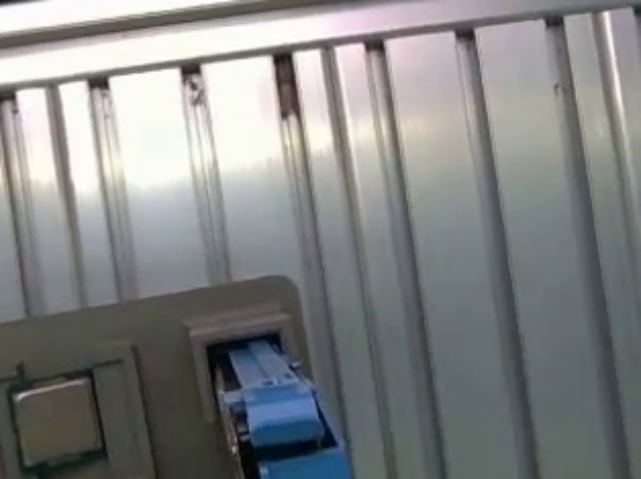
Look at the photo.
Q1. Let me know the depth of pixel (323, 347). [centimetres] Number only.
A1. 35.4

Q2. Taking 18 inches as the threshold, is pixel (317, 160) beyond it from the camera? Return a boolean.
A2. False

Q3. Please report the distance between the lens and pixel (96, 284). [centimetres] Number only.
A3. 33.5

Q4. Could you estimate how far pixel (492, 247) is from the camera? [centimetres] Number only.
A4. 36.8

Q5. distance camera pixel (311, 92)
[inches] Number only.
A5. 13.9

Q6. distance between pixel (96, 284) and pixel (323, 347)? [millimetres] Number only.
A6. 101

